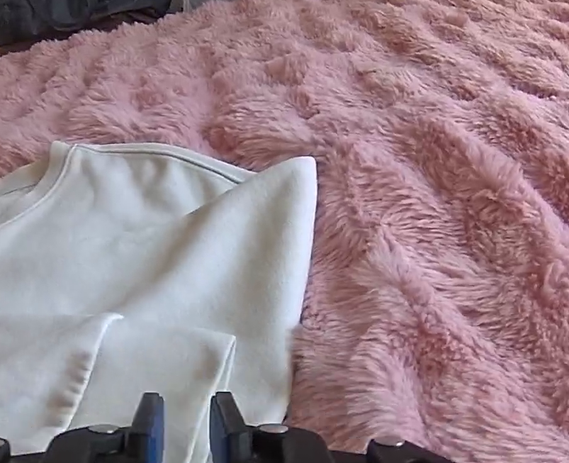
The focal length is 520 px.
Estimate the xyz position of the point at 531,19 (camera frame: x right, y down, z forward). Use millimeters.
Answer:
(307, -256, 550)

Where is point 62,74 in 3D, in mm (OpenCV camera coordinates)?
(-252, -191, 562)

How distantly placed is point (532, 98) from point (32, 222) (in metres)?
0.360

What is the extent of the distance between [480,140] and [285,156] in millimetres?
129

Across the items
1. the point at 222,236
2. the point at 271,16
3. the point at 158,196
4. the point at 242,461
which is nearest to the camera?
the point at 242,461

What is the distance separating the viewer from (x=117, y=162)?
0.340 metres

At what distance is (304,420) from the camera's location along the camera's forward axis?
19.2cm

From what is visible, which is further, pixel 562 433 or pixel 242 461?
pixel 562 433

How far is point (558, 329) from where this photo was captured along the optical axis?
0.210m

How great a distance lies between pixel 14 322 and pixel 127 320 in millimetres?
63

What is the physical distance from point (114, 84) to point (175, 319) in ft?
1.037

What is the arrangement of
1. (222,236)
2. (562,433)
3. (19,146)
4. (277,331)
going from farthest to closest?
1. (19,146)
2. (222,236)
3. (277,331)
4. (562,433)

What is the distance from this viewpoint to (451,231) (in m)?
0.274

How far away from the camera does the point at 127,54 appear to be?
595 millimetres

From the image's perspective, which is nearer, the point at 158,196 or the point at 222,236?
the point at 222,236

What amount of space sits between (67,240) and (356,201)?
0.537 feet

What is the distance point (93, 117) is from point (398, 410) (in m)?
0.320

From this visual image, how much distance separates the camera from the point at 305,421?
0.627ft

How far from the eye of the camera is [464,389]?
0.630 feet

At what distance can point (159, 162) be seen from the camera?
33.4cm

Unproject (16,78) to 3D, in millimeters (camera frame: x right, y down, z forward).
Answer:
(-356, -220, 635)

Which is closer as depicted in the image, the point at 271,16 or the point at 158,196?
the point at 158,196

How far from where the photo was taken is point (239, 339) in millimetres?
224
